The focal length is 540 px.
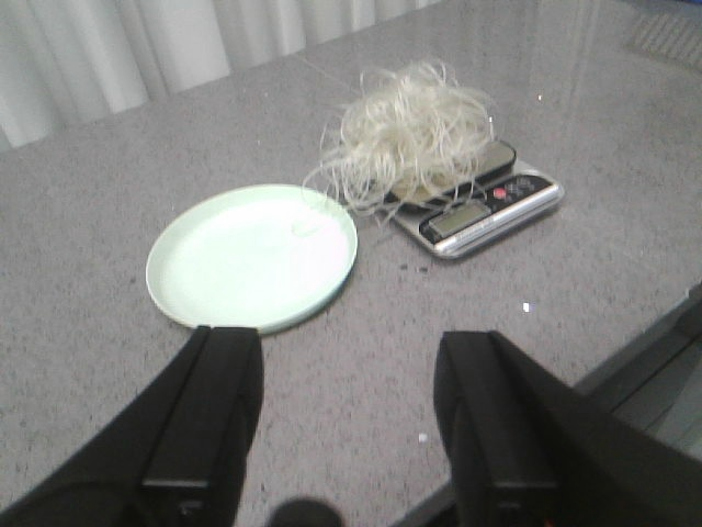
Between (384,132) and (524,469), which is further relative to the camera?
(384,132)

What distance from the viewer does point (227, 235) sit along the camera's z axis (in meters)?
0.505

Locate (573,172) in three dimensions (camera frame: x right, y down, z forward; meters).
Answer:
(0.221, -0.066, 0.540)

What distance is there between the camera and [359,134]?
47.1 cm

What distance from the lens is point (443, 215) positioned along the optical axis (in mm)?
476

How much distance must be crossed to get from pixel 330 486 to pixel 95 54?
608 mm

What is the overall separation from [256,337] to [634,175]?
20.45 inches

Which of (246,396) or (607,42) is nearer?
(246,396)

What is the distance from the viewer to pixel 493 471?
3.09 inches

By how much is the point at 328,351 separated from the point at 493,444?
328 mm

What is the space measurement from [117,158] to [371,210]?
1.074ft

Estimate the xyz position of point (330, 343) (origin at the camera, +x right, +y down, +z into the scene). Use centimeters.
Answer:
(-1.6, 7.9, 41.0)

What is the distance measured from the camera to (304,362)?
1.309 ft

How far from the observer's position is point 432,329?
412 millimetres

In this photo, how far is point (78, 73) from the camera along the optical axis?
71.2 centimetres

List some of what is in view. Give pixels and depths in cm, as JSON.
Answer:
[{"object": "scale", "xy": [484, 209], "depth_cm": 48.0}, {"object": "plate", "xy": [252, 257], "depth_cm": 48.0}, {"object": "vermicelli", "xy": [411, 133], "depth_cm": 46.0}]

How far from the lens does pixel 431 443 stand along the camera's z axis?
347mm

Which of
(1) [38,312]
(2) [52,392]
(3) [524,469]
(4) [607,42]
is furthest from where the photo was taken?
(4) [607,42]
